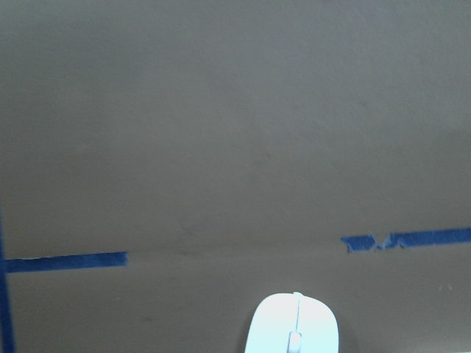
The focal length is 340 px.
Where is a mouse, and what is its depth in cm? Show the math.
Position in the image: (291, 323)
Opposite edges: (251, 322), (336, 322)
Span in the image = 336 - 251 = 85 px
True span: about 5.4 cm
Depth = focal length * true span / span in the image = 340 * 5.4 / 85 = 21.6 cm
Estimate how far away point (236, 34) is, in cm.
22.0
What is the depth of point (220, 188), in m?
0.227
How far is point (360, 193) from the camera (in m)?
0.222
